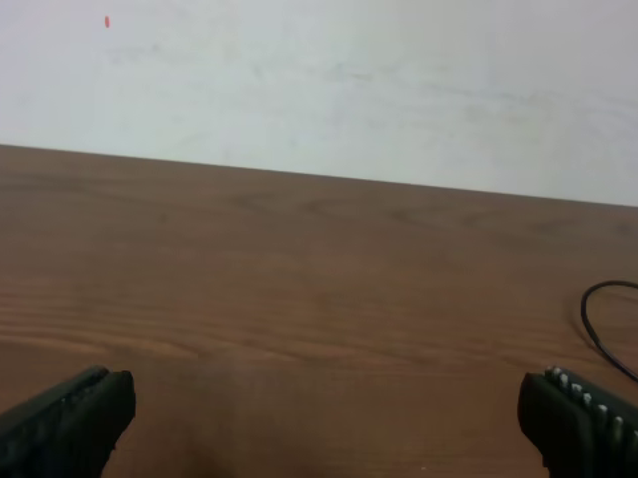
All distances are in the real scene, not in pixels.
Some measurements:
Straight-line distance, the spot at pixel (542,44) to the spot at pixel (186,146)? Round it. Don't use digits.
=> Nineteen inches.
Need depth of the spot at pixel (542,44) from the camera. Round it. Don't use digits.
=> Twenty-two inches.
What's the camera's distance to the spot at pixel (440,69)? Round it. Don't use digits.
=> Twenty-two inches.
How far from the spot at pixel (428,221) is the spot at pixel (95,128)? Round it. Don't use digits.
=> Eighteen inches.
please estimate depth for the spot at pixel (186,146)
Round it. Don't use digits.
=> Twenty-three inches.
